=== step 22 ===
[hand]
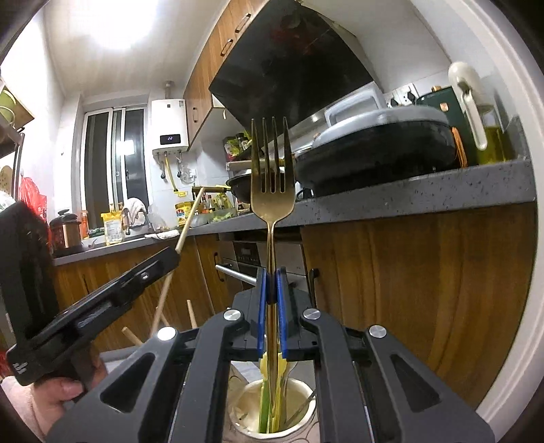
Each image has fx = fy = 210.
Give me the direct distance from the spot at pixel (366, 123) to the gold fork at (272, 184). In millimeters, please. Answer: ~193 millimetres
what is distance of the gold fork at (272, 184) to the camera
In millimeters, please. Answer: Approximately 131 millimetres.
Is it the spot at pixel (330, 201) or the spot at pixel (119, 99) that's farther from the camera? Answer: It's the spot at pixel (119, 99).
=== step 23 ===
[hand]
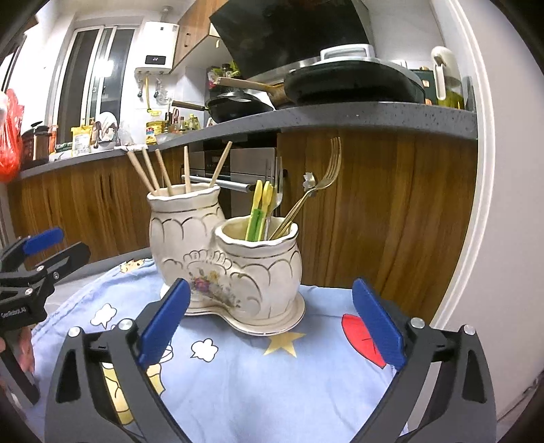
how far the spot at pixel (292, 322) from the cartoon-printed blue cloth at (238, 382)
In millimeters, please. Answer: That's roughly 86 millimetres.
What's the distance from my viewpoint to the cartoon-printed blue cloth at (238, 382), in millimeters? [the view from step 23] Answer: Estimated at 151 millimetres.
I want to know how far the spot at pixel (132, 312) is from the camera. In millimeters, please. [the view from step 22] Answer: Somewhere near 1055 millimetres.
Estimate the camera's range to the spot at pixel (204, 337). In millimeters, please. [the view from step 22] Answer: Maybe 65 millimetres.
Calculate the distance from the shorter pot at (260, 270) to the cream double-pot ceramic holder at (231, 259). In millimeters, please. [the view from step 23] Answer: My estimate is 27 millimetres.
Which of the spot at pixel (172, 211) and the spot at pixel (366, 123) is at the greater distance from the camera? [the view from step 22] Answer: The spot at pixel (172, 211) is further away.
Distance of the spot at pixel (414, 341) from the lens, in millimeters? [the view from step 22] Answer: Close to 240 millimetres.
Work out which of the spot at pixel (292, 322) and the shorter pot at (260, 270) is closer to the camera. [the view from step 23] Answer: The shorter pot at (260, 270) is closer to the camera.
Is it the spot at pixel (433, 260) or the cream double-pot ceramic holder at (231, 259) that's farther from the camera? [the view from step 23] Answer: The spot at pixel (433, 260) is the farther one.
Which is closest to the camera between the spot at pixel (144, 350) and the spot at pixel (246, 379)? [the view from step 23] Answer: The nearer one is the spot at pixel (144, 350).
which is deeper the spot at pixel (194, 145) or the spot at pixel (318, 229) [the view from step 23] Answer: I think the spot at pixel (194, 145).
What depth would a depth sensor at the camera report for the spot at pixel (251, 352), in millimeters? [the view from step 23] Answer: Around 188 millimetres.
